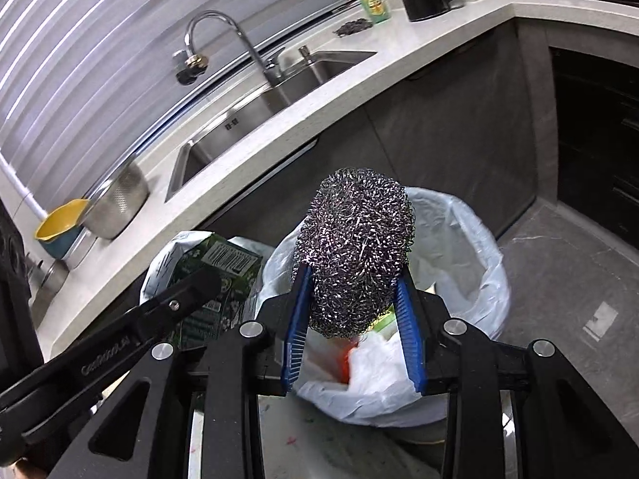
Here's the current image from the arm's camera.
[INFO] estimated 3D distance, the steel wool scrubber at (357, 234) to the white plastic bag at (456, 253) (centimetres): 26.7
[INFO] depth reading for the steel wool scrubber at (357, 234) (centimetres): 11.4
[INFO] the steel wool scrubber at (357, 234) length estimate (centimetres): 7.4
